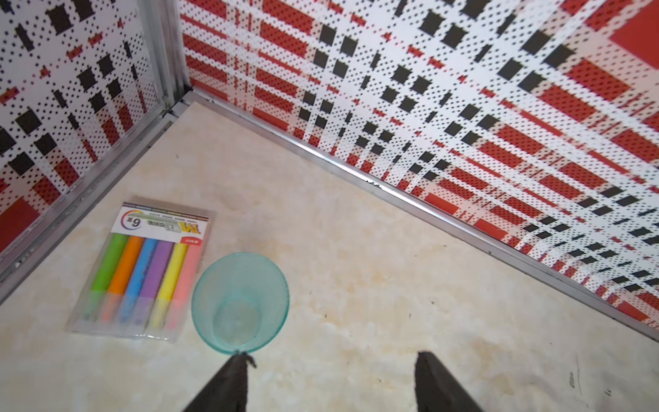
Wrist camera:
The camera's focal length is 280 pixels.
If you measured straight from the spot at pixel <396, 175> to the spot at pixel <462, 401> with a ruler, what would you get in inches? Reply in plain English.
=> The actual distance between the spot at pixel <396, 175> and the spot at pixel <462, 401> is close to 19.0 in.
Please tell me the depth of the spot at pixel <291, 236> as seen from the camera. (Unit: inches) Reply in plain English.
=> The distance from the camera to the spot at pixel <291, 236> is 15.8 in.
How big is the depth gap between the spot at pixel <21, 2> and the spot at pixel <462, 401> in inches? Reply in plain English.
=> Subtracting the depth of the spot at pixel <462, 401> from that of the spot at pixel <21, 2> gives 7.1 in.
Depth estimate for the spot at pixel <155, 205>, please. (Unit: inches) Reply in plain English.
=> The range from the camera to the spot at pixel <155, 205> is 14.2 in.
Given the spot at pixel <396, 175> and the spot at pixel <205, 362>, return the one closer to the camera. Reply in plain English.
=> Measured from the camera, the closer of the spot at pixel <396, 175> and the spot at pixel <205, 362> is the spot at pixel <205, 362>.
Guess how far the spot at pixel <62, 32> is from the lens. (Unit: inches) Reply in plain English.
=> The spot at pixel <62, 32> lies at roughly 11.5 in from the camera.
